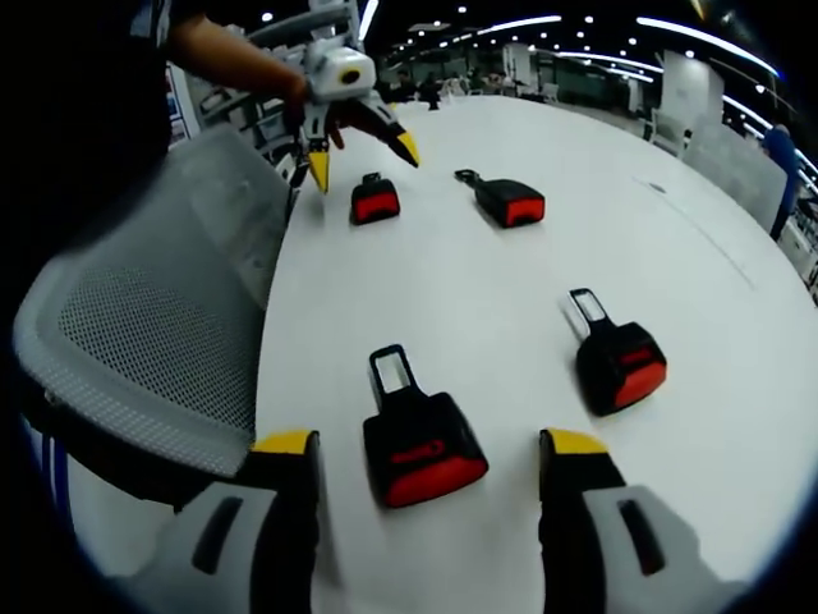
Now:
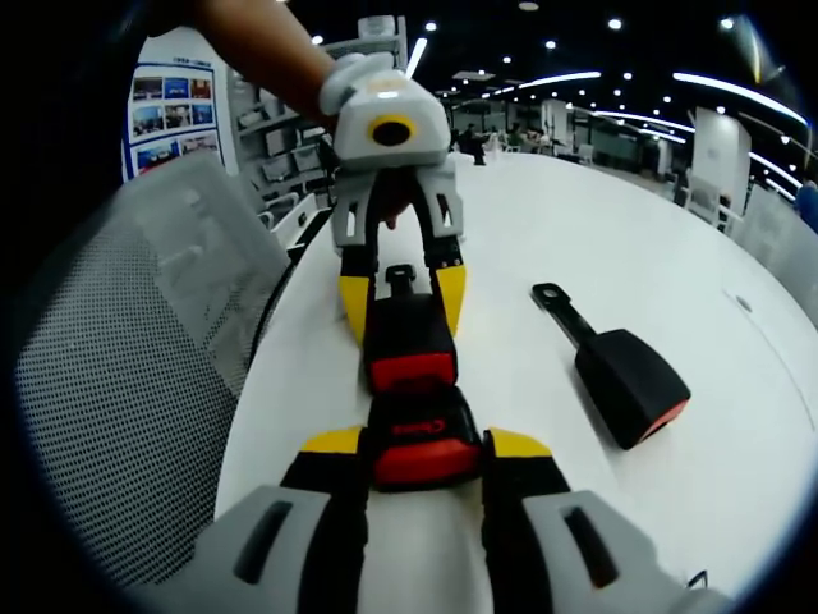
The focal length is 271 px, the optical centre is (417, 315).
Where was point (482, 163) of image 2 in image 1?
[436, 108]
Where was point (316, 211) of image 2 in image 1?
[294, 167]
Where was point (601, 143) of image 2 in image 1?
[567, 83]
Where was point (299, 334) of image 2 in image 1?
[312, 219]
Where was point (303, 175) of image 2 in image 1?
[272, 143]
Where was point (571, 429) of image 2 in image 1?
[471, 226]
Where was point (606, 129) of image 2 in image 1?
[572, 69]
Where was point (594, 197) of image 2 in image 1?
[532, 125]
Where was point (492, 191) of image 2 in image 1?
[440, 128]
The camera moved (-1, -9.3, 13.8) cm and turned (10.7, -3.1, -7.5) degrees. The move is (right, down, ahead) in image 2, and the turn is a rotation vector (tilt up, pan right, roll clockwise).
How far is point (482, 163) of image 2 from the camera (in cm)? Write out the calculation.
Match in image 1: (436, 108)
Lens distortion: too large to triangulate
Depth ≈ 87.3 cm
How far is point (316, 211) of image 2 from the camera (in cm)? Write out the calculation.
Match in image 1: (294, 167)
Lens distortion: too large to triangulate
Depth ≈ 83.6 cm
